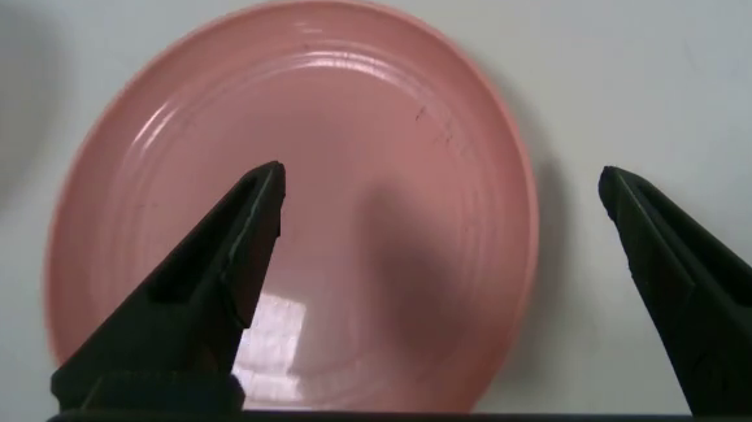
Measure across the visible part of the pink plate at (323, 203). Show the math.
Real size ≈ 19.4 cm
Edges: (61, 197), (537, 208)
Size in pixels = √((537 - 61)² + (208 - 197)²) = 476 px
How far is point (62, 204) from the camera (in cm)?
17.7
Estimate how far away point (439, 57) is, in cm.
17.9
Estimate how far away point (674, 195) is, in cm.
17.1
